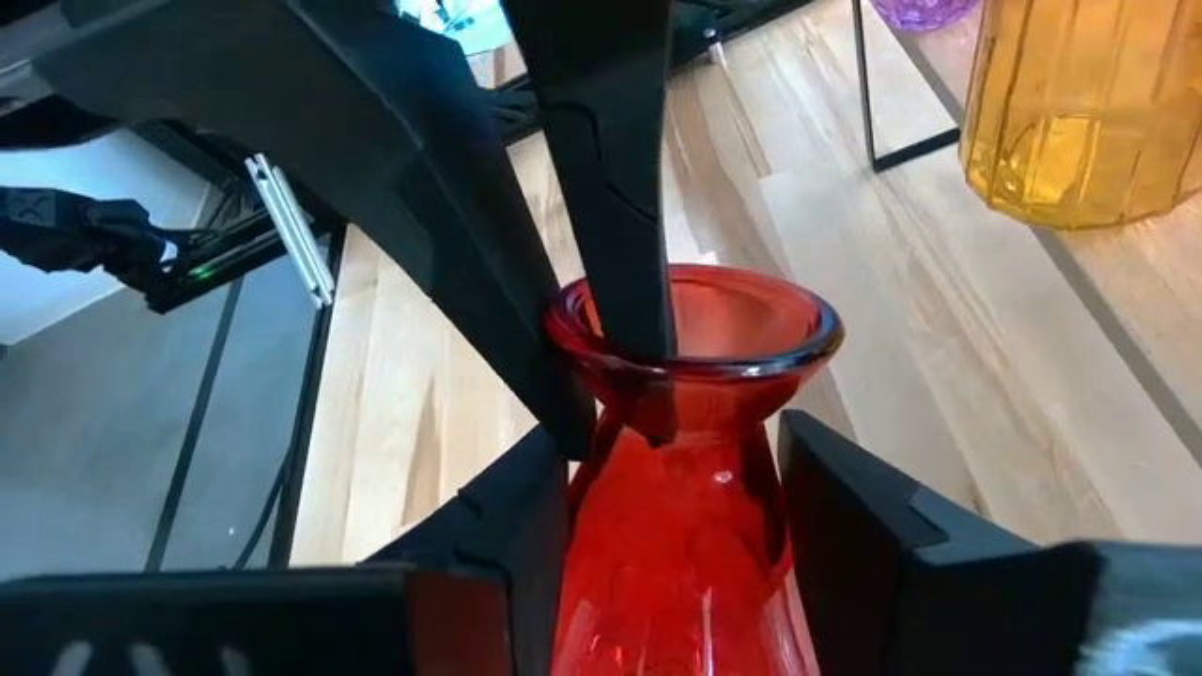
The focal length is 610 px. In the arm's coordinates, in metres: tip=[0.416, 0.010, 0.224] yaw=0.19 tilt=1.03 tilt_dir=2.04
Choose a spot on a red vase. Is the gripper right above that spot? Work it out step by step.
Red vase: at (686, 547)
Where the gripper would land: (672, 444)
Offset right in the image ≈ 0.003 m
Offset up in the image ≈ -0.020 m
Image right, in the arm's axes = (cos(yaw), sin(yaw)) = (cos(0.19), sin(0.19)) = (0.982, 0.189)
Image up, in the arm's axes = (-sin(yaw), cos(yaw)) = (-0.189, 0.982)
Move = offset right × image right + offset up × image up = 0.003 × (0.982, 0.189) + (-0.020) × (-0.189, 0.982) = (0.007, -0.019) m
Goal = tip + move = (0.416, 0.010) + (0.007, -0.019) = (0.423, -0.009) m
Length of the move = √(0.007² + (-0.019)²) = 0.02025 m
Lined up (within 0.02 m)? 0.02025 ≥ 0.02, so no
